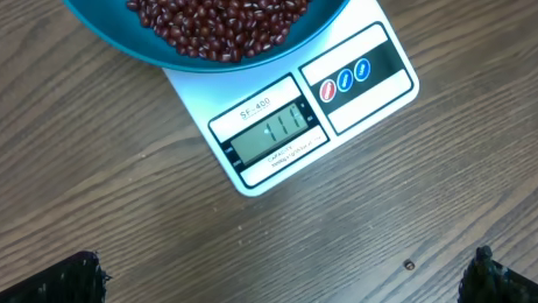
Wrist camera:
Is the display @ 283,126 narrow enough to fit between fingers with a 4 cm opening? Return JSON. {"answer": true}
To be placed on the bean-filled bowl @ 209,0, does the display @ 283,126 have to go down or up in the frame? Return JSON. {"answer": "up"}
